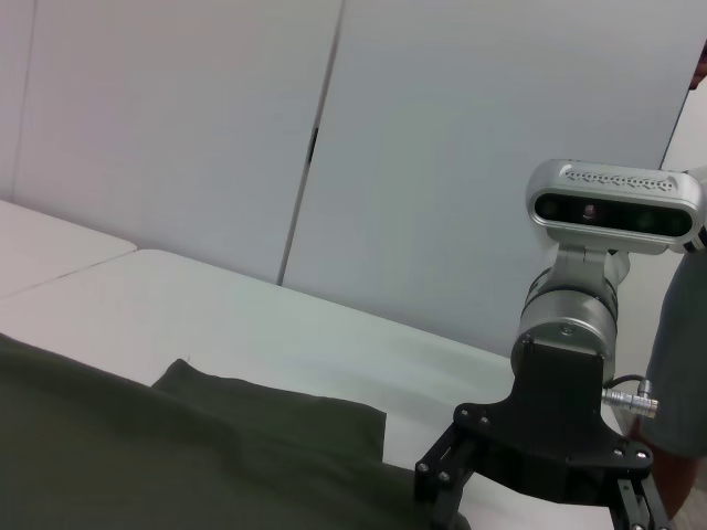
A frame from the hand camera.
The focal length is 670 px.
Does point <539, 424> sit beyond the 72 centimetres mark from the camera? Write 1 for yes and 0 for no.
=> 0
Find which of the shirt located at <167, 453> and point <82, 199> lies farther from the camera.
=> point <82, 199>
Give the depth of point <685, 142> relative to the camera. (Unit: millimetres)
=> 1973
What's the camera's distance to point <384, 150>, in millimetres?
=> 769
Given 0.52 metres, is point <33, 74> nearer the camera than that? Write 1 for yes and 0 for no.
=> 0
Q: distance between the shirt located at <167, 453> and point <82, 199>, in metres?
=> 0.527
